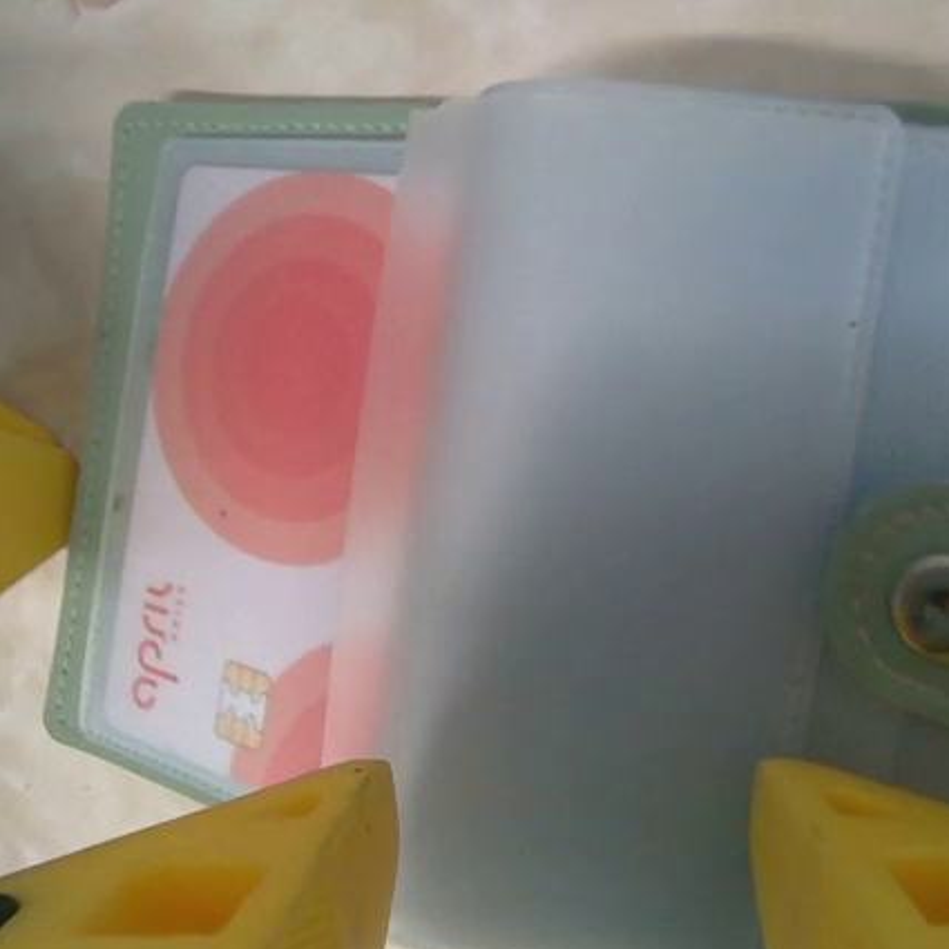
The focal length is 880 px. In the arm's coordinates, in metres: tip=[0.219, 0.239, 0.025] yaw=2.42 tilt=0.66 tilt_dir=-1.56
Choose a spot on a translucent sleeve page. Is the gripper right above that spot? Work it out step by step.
Translucent sleeve page: pixel (615, 552)
Going straight down, the gripper lands at: (584, 797)
Gap right in the image ≈ 0.005 m
Gap up in the image ≈ 0.027 m
Image right, in the arm's axes = (cos(yaw), sin(yaw)) = (cos(2.42), sin(2.42)) = (-0.751, 0.661)
Image up, in the arm's axes = (-sin(yaw), cos(yaw)) = (-0.661, -0.751)
Move = gap right * image right + gap up * image up = 0.005 * (-0.751, 0.661) + 0.027 * (-0.661, -0.751) = (-0.022, -0.017) m
Target = tip + move = (0.219, 0.239) + (-0.022, -0.017) = (0.197, 0.222) m
Length of the move = sqrt((-0.022)^2 + (-0.017)^2) = 0.028 m
Lined up (within 0.02 m)? 0.028 >= 0.02, so no
